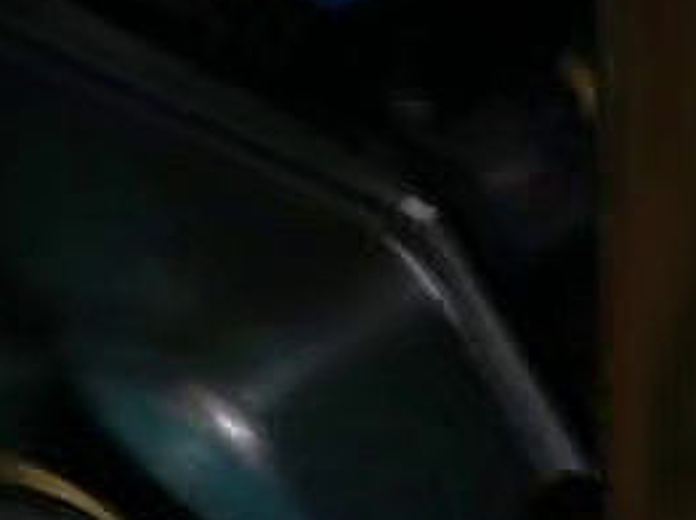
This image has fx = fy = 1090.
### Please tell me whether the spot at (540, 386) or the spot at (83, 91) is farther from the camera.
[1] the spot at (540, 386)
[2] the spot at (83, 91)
[1] the spot at (540, 386)

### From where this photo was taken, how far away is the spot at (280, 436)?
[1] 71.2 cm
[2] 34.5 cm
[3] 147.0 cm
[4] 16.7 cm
[1] 71.2 cm

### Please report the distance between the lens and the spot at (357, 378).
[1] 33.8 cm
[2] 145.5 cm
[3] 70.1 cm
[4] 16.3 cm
[3] 70.1 cm

